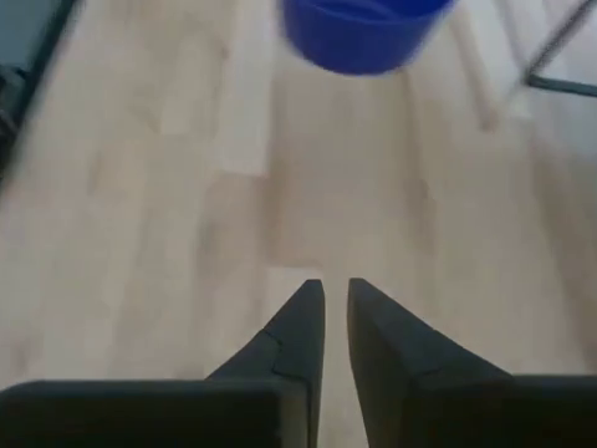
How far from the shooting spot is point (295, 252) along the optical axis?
30.9 centimetres

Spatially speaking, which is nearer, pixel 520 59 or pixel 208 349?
pixel 208 349

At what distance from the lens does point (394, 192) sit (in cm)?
34.8

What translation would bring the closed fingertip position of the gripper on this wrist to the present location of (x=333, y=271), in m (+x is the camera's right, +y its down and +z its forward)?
(0.015, 0.017, 0.197)

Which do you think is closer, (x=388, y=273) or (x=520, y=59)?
(x=388, y=273)

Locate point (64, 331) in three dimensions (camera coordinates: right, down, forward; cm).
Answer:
(-15.1, 6.9, 26.0)

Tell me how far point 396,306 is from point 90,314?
0.243 metres

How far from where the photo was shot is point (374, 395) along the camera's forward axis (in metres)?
0.082

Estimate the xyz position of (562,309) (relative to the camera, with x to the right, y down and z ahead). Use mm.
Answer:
(211, 68, 320)

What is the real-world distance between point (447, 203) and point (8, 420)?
1.158ft

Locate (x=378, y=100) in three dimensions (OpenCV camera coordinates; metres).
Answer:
(0.079, -0.121, 0.397)

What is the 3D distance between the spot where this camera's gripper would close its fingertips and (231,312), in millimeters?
186

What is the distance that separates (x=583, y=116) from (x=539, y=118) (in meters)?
0.058

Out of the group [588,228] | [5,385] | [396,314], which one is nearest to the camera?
[396,314]

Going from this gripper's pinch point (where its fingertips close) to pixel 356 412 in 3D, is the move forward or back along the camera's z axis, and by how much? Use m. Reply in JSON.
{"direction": "forward", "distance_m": 0.153}

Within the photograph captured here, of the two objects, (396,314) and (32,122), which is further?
(32,122)

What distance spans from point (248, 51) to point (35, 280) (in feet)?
0.909

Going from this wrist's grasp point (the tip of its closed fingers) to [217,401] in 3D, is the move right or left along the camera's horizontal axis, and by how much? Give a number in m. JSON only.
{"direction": "left", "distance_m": 0.018}

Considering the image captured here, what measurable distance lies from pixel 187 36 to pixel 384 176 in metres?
0.238

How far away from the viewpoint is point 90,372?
25.1 centimetres

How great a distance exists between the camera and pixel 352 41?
227mm

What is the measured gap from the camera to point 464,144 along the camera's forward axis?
386mm

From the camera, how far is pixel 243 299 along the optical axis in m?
0.286

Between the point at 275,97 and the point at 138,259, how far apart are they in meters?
0.193

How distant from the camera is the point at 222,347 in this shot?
0.269m

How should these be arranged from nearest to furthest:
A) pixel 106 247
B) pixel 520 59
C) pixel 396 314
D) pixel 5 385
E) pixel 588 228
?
pixel 396 314 < pixel 5 385 < pixel 106 247 < pixel 588 228 < pixel 520 59

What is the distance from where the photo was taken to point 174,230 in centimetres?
30.2
